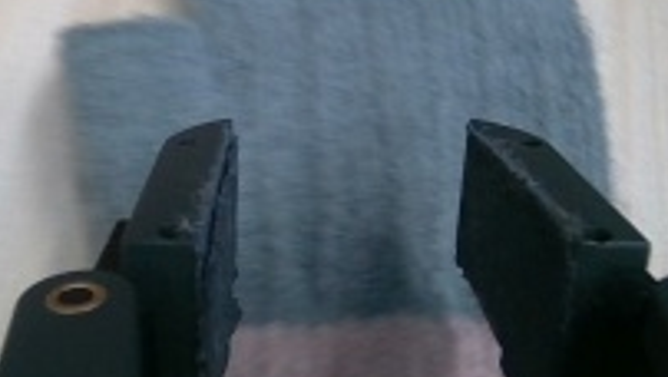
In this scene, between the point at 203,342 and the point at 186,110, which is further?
the point at 186,110

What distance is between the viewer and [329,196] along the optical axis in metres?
0.15

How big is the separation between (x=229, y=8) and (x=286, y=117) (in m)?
0.03

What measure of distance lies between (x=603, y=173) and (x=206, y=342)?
0.12m

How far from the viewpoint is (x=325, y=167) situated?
0.16 metres

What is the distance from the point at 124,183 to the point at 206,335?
0.243ft

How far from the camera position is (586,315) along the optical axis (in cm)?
7.8

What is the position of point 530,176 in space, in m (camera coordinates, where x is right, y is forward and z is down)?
(0.024, 0.089, -0.002)

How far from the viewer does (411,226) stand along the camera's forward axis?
15.6 cm

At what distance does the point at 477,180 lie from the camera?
108 millimetres

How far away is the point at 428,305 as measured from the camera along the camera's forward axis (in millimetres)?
151

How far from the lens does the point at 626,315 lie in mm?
78

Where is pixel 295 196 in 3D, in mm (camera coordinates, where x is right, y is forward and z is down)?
(-8, 154, 2)

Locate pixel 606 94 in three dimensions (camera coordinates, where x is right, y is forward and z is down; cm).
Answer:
(6.7, 18.1, -2.4)

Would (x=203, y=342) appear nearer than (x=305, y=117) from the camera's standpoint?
Yes

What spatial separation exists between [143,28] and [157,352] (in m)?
0.10

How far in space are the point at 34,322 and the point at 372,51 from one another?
117 millimetres

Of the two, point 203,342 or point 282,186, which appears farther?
point 282,186

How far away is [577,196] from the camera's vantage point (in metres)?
0.09

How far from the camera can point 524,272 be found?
0.09 m
